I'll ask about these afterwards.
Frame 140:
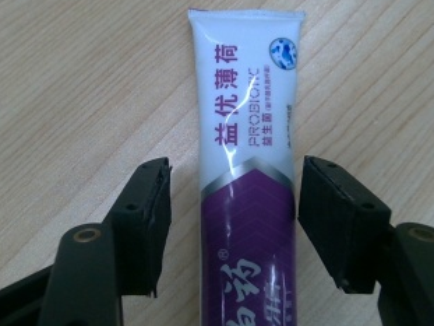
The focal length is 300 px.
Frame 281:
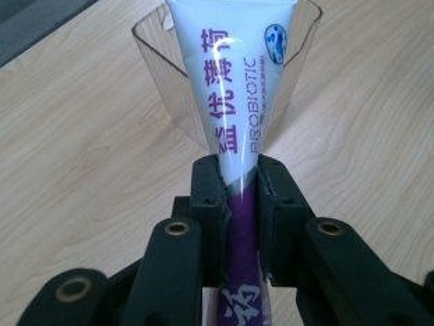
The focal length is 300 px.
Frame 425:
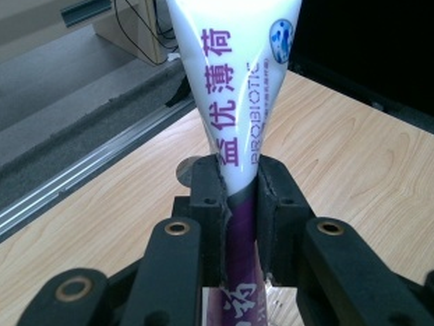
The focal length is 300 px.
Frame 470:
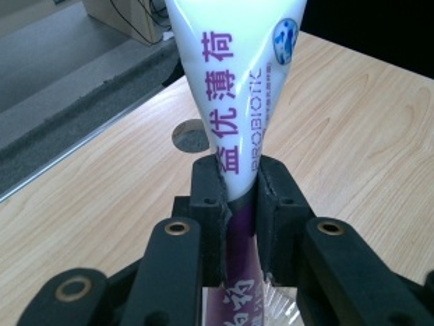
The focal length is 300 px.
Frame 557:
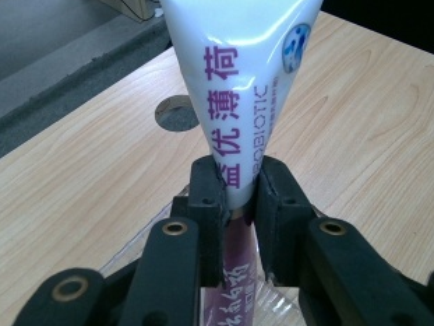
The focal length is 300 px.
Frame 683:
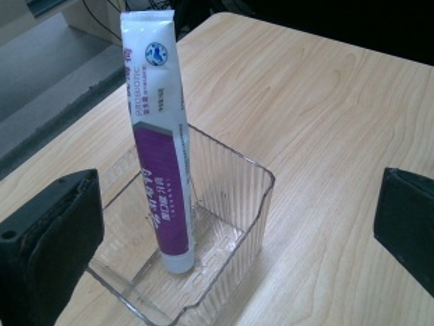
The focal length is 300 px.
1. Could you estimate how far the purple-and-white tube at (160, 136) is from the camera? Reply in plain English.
From the viewpoint of this photo, the purple-and-white tube at (160, 136) is 174 mm away.
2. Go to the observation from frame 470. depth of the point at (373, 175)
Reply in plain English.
The z-distance from the camera to the point at (373, 175) is 288 mm.
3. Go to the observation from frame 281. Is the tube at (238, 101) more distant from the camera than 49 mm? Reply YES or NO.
YES
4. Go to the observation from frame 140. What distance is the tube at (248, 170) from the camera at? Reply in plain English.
The depth at the tube at (248, 170) is 105 mm.
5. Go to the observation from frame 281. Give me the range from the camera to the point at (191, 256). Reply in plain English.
In camera coordinates, the point at (191, 256) has a depth of 63 mm.
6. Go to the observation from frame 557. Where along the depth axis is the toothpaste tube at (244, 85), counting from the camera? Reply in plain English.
The toothpaste tube at (244, 85) appears at a camera distance of 73 mm.
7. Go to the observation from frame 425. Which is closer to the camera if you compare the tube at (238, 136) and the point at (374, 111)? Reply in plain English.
Of the tube at (238, 136) and the point at (374, 111), the one in front from the camera's view is the tube at (238, 136).
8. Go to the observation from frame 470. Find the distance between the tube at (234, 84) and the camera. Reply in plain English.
By my estimate, the tube at (234, 84) is 82 mm from the camera.
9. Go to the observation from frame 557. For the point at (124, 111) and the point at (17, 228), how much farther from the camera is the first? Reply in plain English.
The depth gap between the point at (17, 228) and the farther point at (124, 111) is 69 mm.
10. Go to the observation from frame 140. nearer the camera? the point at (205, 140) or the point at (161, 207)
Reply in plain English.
Looking at the point at (205, 140) and the point at (161, 207), what sits nearer the lens is the point at (161, 207).
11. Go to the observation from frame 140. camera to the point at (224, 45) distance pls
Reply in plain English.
Seen from the camera, the point at (224, 45) lies at a depth of 113 mm.
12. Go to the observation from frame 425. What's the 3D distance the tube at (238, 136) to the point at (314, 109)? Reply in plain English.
The estimated distance from the point at (314, 109) to the tube at (238, 136) is 372 mm.
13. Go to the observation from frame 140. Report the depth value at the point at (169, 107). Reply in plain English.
Looking through the camera, the point at (169, 107) is about 125 mm away.
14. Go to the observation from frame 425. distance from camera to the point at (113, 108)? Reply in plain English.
Measured from the camera, the point at (113, 108) is 1373 mm away.
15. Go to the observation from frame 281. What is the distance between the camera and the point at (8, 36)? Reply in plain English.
The photo places the point at (8, 36) at a depth of 1222 mm.
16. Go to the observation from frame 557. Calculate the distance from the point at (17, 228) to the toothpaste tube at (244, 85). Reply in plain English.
Straight-line distance, the point at (17, 228) to the toothpaste tube at (244, 85): 237 mm.
